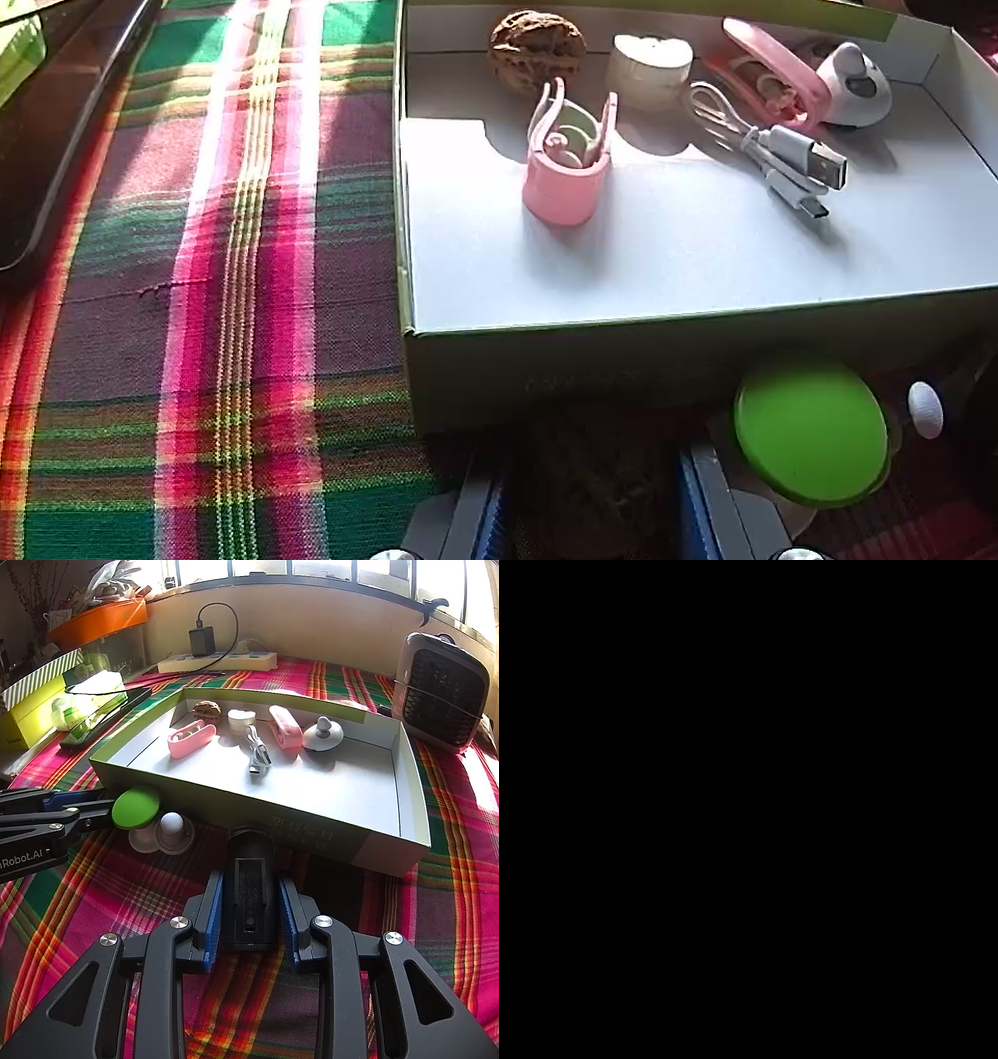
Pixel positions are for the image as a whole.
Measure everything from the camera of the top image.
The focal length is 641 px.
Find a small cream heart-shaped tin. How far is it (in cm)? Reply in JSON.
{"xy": [651, 70], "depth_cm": 19.8}
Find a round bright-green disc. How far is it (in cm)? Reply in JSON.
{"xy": [812, 433], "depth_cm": 11.1}
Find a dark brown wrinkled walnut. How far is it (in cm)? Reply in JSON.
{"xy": [594, 489], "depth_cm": 10.7}
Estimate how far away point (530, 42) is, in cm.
18.5
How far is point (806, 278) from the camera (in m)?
0.176
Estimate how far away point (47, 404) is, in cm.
11.0
